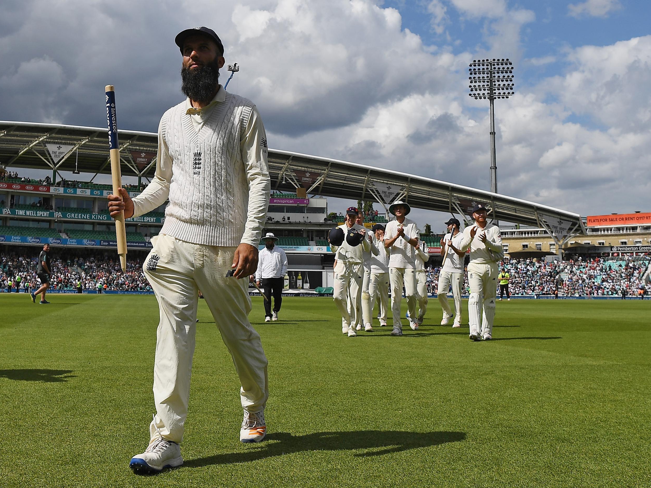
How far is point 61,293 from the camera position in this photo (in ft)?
139

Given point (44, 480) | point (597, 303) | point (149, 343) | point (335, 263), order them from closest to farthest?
point (44, 480) < point (149, 343) < point (335, 263) < point (597, 303)

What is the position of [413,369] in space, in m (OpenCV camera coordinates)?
(0.97, 1.38, 6.29)

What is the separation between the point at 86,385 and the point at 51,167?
56523mm

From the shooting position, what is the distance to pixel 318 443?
3.39m

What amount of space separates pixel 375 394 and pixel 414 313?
7060mm

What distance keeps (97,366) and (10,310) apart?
1261 cm

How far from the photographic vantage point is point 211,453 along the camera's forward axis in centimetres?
320

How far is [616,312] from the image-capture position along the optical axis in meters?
20.0

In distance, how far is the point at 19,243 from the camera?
5416 centimetres

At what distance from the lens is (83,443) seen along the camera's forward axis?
130 inches

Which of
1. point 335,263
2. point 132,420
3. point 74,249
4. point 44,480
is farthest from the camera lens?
point 74,249

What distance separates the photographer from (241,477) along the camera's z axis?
278 centimetres

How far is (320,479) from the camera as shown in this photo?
275 centimetres

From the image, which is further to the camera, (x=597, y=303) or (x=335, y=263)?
(x=597, y=303)

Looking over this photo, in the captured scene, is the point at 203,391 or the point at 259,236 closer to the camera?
the point at 259,236

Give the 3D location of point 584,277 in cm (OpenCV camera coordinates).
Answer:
(2428, 313, 5328)

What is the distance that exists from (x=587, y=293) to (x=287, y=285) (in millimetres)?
27663

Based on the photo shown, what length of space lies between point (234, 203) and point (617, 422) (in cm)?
297

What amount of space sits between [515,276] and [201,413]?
5409 cm

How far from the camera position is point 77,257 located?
2308 inches

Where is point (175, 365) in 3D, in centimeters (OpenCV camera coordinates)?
(-84, 68, 320)

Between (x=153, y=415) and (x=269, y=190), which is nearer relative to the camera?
(x=269, y=190)
